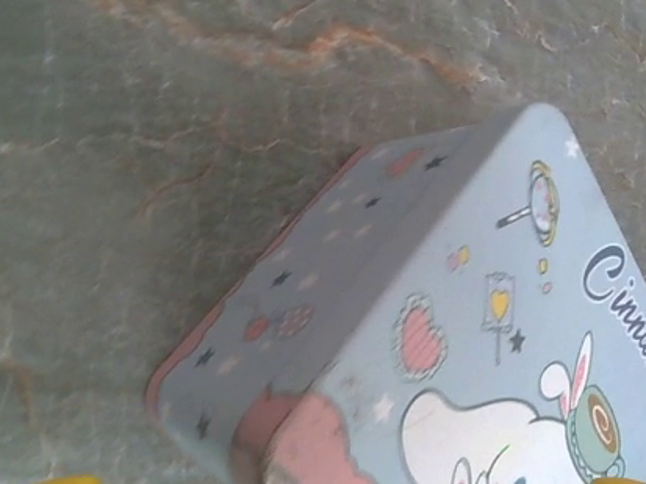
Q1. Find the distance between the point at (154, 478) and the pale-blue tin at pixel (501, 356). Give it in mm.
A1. 107

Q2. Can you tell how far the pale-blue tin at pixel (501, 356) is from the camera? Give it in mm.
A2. 154

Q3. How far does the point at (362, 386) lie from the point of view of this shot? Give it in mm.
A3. 129

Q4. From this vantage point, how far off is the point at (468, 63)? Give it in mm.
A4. 256

